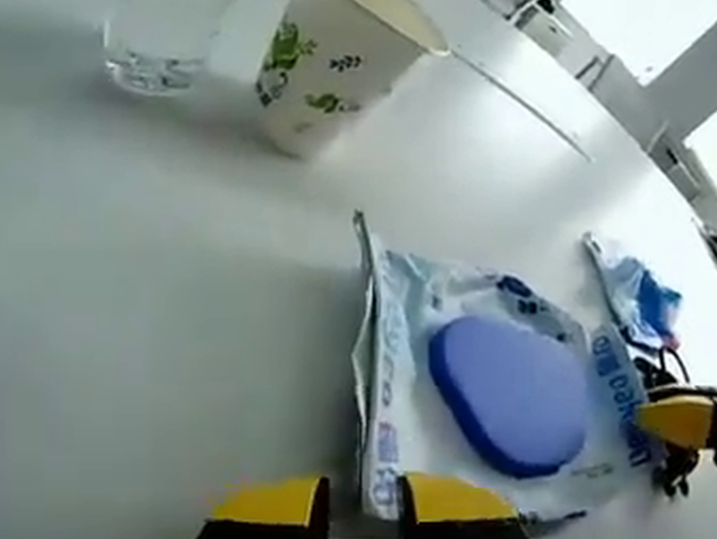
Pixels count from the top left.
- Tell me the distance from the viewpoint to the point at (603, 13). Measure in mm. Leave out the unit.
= 3281
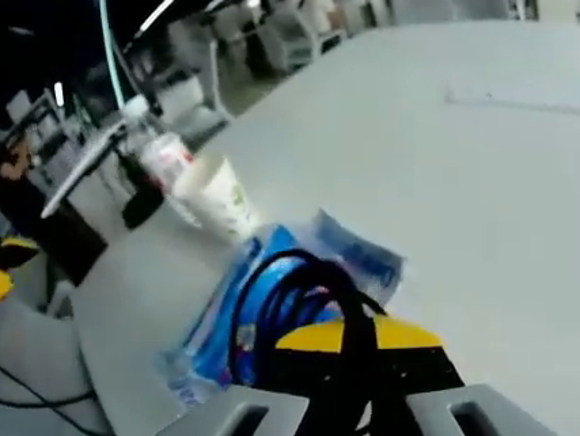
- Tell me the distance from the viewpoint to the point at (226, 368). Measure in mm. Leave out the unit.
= 171
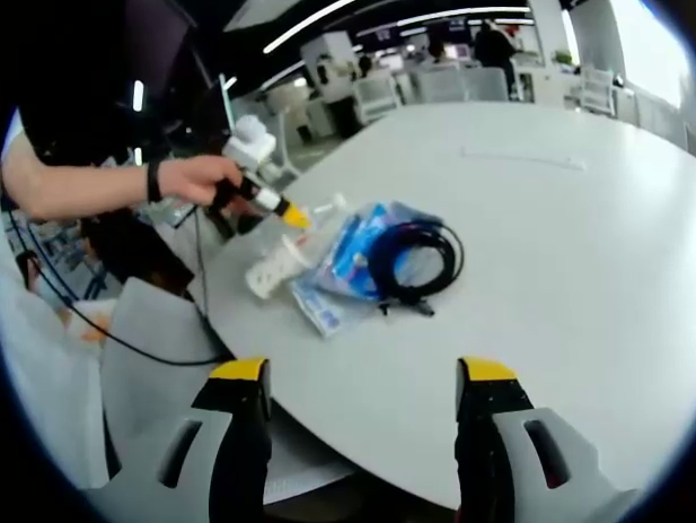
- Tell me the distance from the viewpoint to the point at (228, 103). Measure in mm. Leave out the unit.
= 449
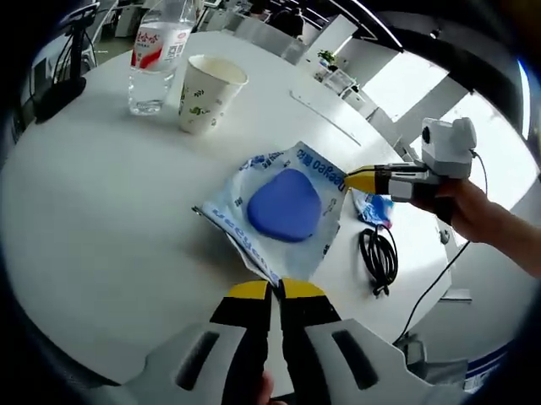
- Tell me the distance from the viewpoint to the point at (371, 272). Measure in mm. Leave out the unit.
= 222
